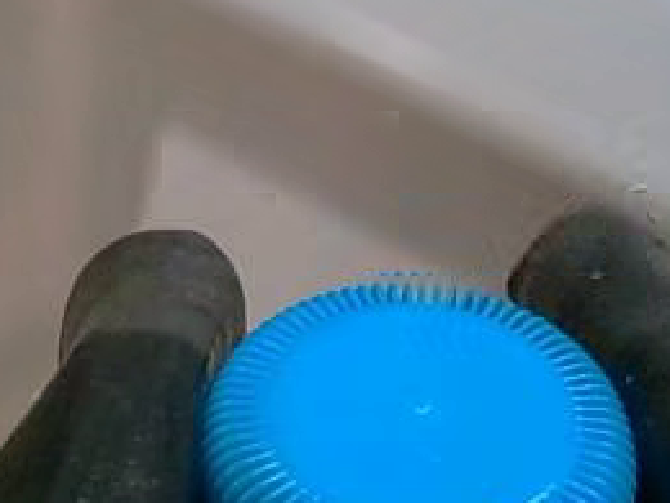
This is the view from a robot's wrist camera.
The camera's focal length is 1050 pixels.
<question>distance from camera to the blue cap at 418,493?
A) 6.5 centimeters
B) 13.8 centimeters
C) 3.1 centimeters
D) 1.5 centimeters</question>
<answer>A)</answer>
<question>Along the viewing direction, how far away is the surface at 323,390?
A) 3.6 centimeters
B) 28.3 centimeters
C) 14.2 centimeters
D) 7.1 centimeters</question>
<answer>D)</answer>
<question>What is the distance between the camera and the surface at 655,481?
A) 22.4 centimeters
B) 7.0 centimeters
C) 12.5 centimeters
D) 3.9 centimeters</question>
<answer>B)</answer>
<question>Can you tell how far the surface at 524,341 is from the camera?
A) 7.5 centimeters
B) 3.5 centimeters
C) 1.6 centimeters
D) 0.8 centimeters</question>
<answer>A)</answer>
